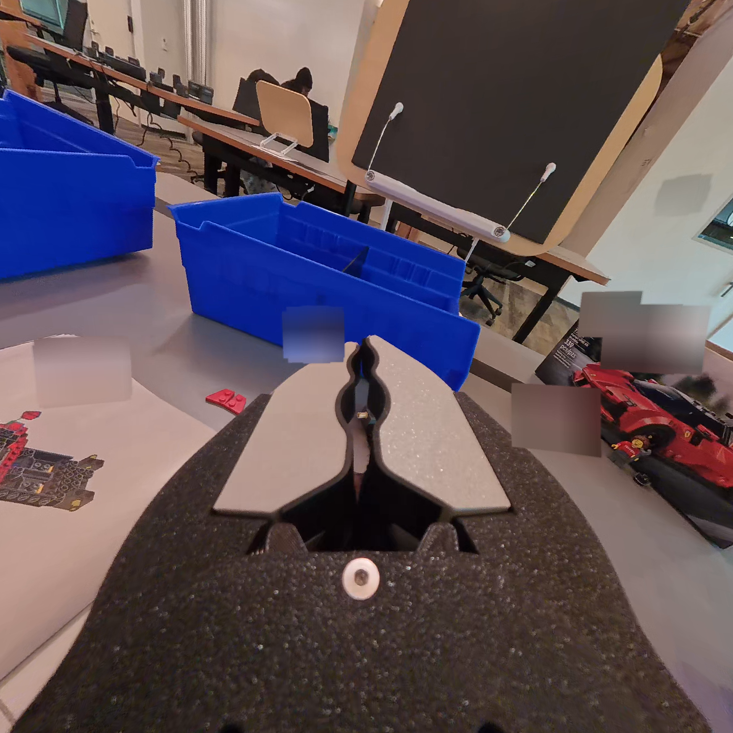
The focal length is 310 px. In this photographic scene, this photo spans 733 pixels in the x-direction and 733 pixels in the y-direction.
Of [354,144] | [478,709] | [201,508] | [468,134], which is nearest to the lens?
[478,709]

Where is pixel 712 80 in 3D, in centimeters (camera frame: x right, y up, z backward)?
(326.4, 269.9, -290.1)

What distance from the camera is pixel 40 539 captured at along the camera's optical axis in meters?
0.14

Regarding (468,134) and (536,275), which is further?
(536,275)

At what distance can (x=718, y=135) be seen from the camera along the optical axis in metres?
2.98

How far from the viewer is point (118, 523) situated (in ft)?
0.50

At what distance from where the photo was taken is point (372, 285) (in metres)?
0.25

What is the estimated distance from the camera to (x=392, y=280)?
449 mm

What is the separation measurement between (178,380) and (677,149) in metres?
4.93

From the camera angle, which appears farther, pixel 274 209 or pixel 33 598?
pixel 274 209

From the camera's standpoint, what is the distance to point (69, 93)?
11.809ft

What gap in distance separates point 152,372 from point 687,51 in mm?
7166

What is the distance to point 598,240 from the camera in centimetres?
372.5

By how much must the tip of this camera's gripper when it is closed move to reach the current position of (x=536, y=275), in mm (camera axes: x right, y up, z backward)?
(826, 429, -1344)

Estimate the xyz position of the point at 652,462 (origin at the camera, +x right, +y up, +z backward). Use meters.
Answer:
(0.315, -0.106, -0.339)

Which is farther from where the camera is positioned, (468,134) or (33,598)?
(468,134)

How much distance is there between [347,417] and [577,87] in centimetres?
48.2

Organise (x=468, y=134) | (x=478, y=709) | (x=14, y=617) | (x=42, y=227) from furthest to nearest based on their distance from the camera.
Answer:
1. (x=468, y=134)
2. (x=42, y=227)
3. (x=14, y=617)
4. (x=478, y=709)

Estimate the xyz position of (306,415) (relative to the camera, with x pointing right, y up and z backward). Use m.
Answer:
(-0.017, -0.014, -0.087)

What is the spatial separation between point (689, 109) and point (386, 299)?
497.4cm

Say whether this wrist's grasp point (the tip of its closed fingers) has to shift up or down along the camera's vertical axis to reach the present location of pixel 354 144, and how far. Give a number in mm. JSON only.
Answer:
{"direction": "up", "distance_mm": 305}

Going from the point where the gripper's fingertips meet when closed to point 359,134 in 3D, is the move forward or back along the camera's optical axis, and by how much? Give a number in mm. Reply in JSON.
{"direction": "forward", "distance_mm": 287}

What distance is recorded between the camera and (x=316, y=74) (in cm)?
398.4

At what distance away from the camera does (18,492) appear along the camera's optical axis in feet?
0.50

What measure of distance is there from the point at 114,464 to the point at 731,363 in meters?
0.52

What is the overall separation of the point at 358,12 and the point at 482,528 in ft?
17.81

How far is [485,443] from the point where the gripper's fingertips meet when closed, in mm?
78
